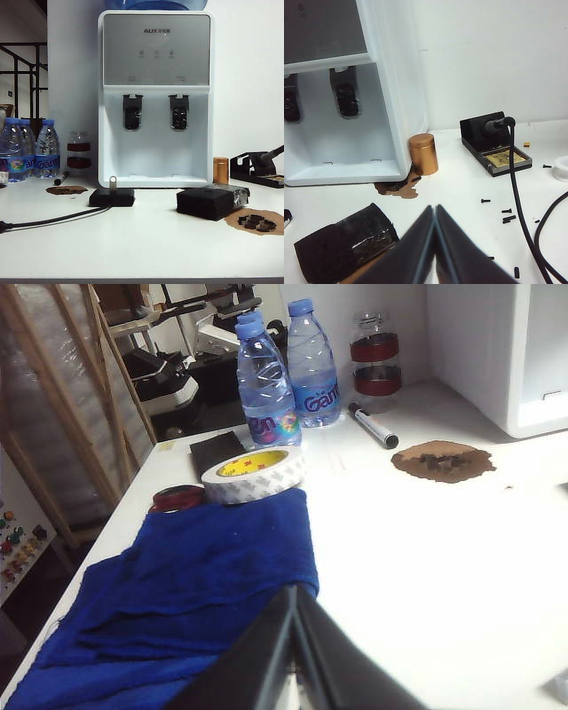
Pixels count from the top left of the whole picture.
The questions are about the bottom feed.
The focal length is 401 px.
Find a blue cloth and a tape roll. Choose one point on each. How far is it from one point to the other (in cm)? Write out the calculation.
Blue cloth: pixel (195, 586), depth: about 32.9 cm
Tape roll: pixel (253, 474), depth: about 41.6 cm
Difference across the image: about 10.4 cm
Depth difference = 41.6 - 32.9 = 8.7 cm
Total distance = sqrt(difference across the image^2 + depth difference^2) = sqrt(10.4^2 + 8.7^2) = 13.6 cm
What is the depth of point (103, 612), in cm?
32.6
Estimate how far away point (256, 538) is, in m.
0.363
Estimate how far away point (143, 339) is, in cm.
323.0
